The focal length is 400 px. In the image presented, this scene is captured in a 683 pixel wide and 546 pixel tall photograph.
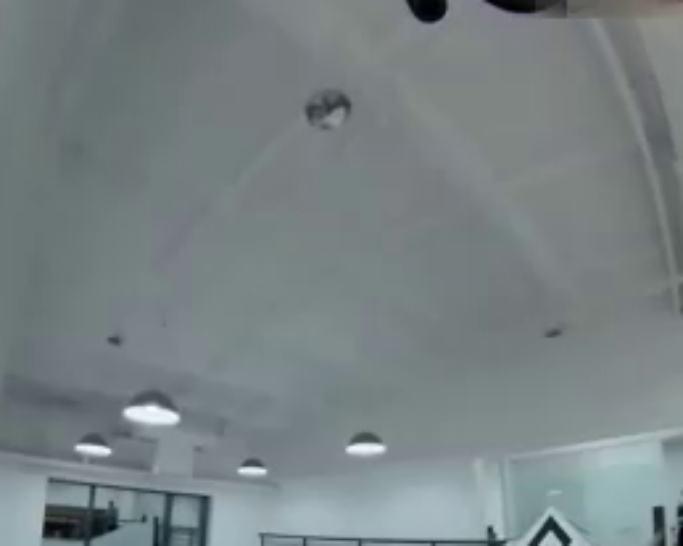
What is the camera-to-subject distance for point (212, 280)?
4206 mm

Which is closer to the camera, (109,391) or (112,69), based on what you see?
(112,69)

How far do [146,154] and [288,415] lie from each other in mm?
5853

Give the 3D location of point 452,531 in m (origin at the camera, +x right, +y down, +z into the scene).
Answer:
(1.865, 3.856, 5.249)

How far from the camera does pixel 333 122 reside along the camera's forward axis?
1969 mm

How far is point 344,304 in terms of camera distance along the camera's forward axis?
469.0 centimetres

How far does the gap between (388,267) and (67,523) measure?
7407 mm

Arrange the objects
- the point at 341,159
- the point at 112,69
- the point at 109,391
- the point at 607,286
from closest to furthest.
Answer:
the point at 112,69
the point at 341,159
the point at 607,286
the point at 109,391

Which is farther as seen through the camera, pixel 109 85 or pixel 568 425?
pixel 568 425

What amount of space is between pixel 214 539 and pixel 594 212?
833.2 centimetres

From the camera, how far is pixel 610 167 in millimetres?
3094

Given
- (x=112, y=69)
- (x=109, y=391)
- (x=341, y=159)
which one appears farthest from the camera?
(x=109, y=391)

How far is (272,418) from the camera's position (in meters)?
7.47

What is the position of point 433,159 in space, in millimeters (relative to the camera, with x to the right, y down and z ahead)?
(692, -871, 3181)

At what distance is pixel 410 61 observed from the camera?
8.383ft

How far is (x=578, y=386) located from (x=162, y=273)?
17.795ft

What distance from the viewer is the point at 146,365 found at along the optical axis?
5494 millimetres

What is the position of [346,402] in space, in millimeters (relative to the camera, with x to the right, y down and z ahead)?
(127, 2294, 6973)

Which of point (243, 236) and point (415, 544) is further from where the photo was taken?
point (415, 544)

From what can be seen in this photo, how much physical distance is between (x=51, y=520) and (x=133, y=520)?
5.676ft

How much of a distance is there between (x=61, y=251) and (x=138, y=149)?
155.9cm

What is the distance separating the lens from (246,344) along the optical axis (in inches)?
206.35

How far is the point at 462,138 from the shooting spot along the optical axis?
3018 millimetres
